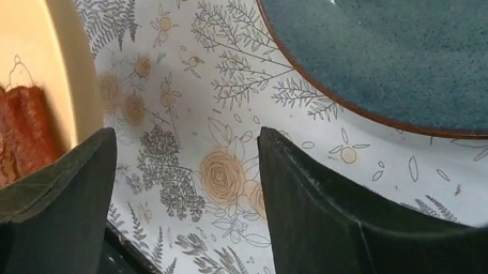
distance left right from fingers to the blue speckled plate at column 424, row 52? Measure in inches. right by 4.5 inches
How far is the tan plate at column 27, row 40 from my fingertips? Measure in inches. 4.6 inches
Measured only along the gripper's pointing direction, how far away from the fingertips is the blue speckled plate at column 424, row 52? Measure in inches. 2.3 inches
